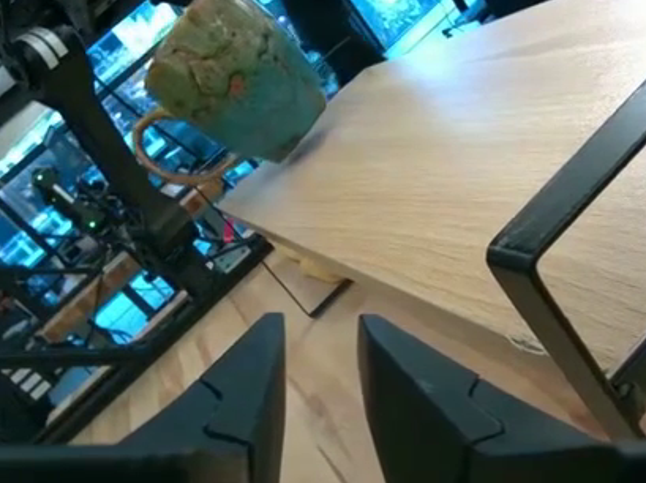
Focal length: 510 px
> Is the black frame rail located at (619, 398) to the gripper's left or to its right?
right
